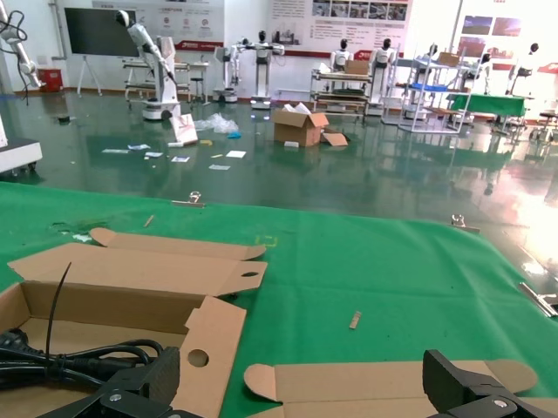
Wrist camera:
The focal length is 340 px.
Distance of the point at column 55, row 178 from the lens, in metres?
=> Depth: 2.812 m.
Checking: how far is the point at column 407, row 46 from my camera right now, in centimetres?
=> I'd say 531.0 cm.
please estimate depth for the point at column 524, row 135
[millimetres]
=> Its depth is about 5015 mm.
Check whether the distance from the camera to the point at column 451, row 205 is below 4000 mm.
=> Yes
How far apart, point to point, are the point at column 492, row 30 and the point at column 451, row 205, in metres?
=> 3.773 m or so.
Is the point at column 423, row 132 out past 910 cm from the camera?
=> No
